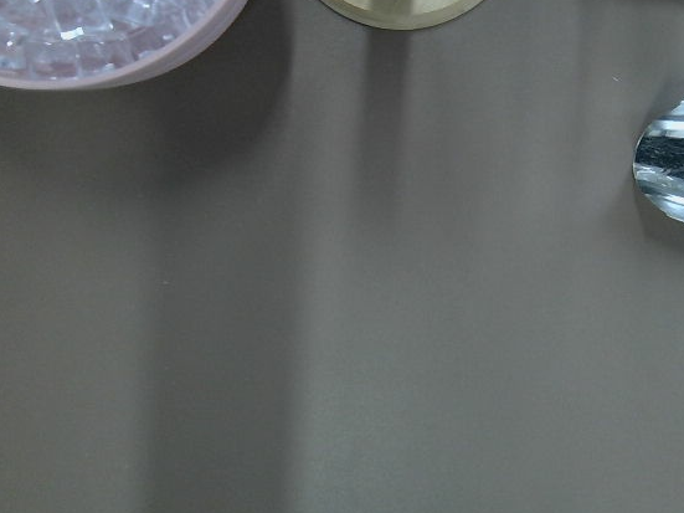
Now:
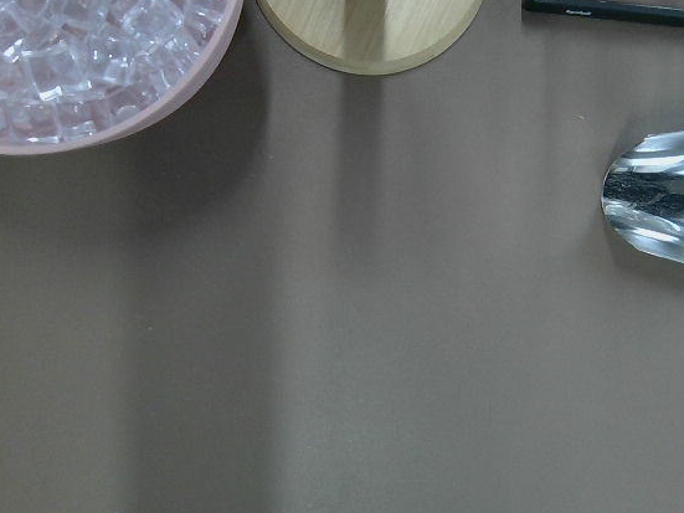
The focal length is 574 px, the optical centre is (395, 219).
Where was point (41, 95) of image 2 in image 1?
[63, 34]
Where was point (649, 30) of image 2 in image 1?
out of view
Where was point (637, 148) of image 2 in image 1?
[673, 111]
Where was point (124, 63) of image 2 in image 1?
[146, 4]
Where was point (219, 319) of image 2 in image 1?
[236, 274]
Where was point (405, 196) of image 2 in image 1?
[429, 156]
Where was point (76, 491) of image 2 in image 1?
[91, 440]
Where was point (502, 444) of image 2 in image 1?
[519, 412]
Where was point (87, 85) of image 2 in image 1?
[109, 26]
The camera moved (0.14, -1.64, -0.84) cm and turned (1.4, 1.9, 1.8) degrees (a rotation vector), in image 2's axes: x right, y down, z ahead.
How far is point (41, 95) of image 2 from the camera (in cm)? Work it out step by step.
In image 1: (63, 34)
Lens distortion: small
Without the rotation = (63, 34) rotated by (-1.4, -1.9, -1.8) degrees = (34, 57)
Shift in y = 57 - 95 = -38 px
Pixels from centre = 57 - 219 = -162 px
Depth = (focal length * move down - pixels from centre * move ahead) / shift = (574 * (-1.64) - (-162) * (-0.84)) / (-38) = (-941.36 - 136.08) / (-38) = -1077.44 / (-38) = 28.4 cm
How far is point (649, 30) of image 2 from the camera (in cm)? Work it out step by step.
In image 1: out of view, so can't triangulate
Depth by eye ~ 37.1 cm
